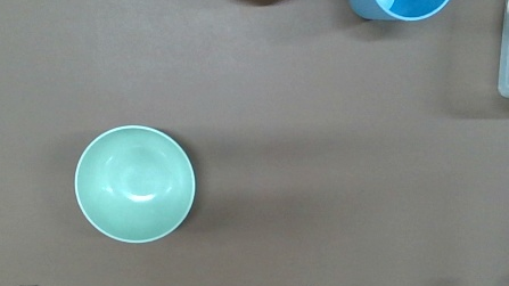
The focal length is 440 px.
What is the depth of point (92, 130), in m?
0.541
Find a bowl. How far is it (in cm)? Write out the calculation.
Location: (136, 179)
Edge pixels: (75, 184), (194, 184)
Size in the image = 194 - 75 = 119 px
Actual size ≈ 13.7 cm
Depth = focal length * actual size / size in the image = 440 * 13.7 / 119 = 50.7 cm
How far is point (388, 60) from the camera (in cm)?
52.4
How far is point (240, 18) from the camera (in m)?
0.519
